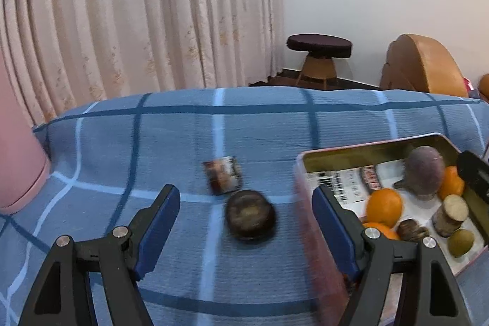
The distance separating the dark round fruit @ 250,218 and the metal tray @ 377,147 is roughly 14 centimetres.
The dark round fruit @ 250,218 is approximately 4 centimetres in width.
Depth comparison of the dark round fruit @ 250,218 and the metal tray: the farther is the metal tray.
Of the blue checked cloth and the big purple fruit @ 423,172, the one with the larger depth is the blue checked cloth.
